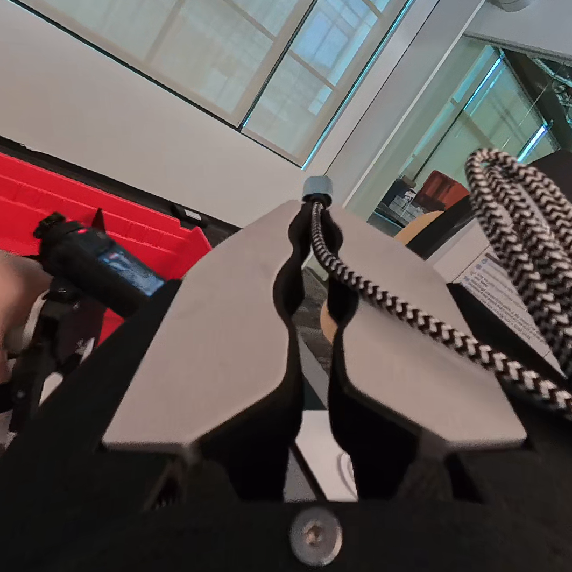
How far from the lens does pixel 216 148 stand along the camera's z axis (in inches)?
125.53

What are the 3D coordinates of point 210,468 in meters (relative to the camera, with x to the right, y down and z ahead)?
(-0.010, 0.025, 0.065)

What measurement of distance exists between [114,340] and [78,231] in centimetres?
25.2

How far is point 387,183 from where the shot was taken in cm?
370.5

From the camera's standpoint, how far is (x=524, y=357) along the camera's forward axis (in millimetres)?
77

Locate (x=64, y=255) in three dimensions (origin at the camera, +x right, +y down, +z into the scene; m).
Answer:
(-0.142, -0.023, 0.297)

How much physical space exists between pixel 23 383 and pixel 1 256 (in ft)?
0.287

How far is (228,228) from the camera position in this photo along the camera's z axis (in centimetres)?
367.9

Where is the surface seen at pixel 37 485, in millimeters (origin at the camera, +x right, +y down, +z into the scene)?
(-33, 26, 66)

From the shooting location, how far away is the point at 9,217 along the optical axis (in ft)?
1.820

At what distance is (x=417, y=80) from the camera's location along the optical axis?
3.259 metres

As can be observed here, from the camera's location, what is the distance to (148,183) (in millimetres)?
3102

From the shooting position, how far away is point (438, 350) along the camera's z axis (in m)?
0.079

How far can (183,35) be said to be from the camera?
2684 millimetres
